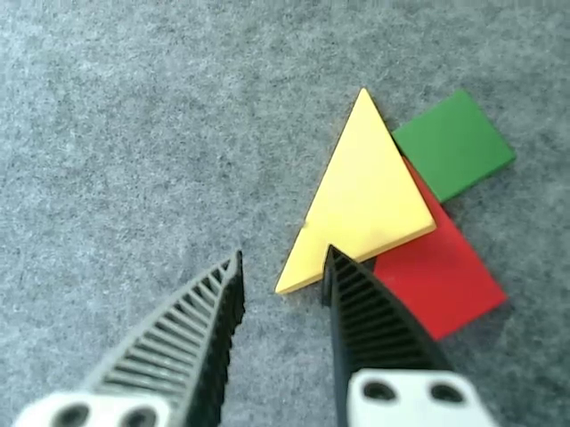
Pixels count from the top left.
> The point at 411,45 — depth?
about 18.3 cm
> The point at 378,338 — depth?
about 9.2 cm
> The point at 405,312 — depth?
about 9.9 cm
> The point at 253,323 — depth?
about 17.1 cm
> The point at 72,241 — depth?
about 19.5 cm
